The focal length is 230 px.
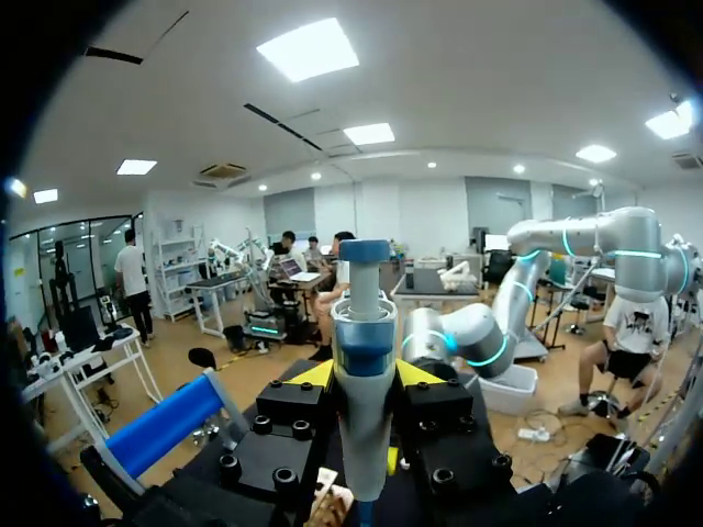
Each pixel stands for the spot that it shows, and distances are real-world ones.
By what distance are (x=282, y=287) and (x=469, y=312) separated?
2.292m

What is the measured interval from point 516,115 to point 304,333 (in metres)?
3.762

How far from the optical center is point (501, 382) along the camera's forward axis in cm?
144.2

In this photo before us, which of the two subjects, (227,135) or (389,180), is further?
(389,180)

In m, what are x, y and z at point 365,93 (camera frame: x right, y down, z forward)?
(0.020, -1.754, 1.762)

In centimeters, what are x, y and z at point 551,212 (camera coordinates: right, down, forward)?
(468.4, -155.2, 423.8)

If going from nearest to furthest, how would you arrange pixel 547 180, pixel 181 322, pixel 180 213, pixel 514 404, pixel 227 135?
pixel 514 404
pixel 227 135
pixel 181 322
pixel 180 213
pixel 547 180

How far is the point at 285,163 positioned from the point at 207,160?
1427 mm

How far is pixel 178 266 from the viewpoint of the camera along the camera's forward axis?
334.7 cm

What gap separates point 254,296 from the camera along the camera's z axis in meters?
2.879

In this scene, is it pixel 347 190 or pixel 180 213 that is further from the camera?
pixel 347 190

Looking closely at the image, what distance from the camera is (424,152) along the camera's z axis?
3.295 m

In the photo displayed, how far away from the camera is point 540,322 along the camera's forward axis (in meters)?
2.617

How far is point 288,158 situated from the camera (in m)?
3.474

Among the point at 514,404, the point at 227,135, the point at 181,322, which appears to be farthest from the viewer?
the point at 181,322

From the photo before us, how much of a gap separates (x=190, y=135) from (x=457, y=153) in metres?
3.790

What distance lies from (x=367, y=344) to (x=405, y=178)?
5.501m

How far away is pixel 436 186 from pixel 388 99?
3348 mm

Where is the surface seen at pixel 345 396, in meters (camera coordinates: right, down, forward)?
(-0.007, 0.048, 0.083)

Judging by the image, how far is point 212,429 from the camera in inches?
42.44

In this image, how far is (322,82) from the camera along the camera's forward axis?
150.5cm

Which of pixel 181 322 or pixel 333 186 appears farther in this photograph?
pixel 333 186

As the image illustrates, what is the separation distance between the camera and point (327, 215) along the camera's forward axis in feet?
18.393
